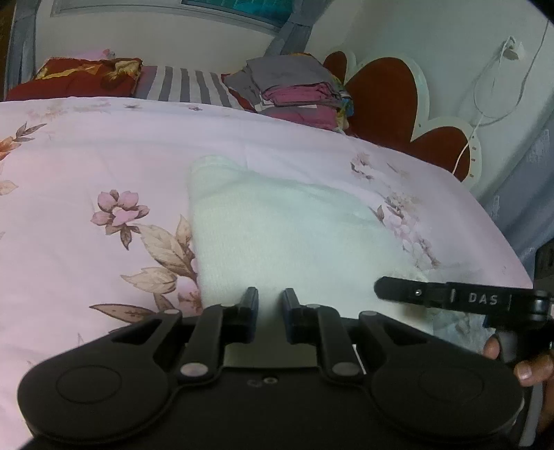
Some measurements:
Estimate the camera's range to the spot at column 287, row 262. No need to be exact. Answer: approx. 198 millimeters
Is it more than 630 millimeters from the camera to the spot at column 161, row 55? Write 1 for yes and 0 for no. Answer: 1
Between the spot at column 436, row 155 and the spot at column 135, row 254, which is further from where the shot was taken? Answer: the spot at column 436, row 155
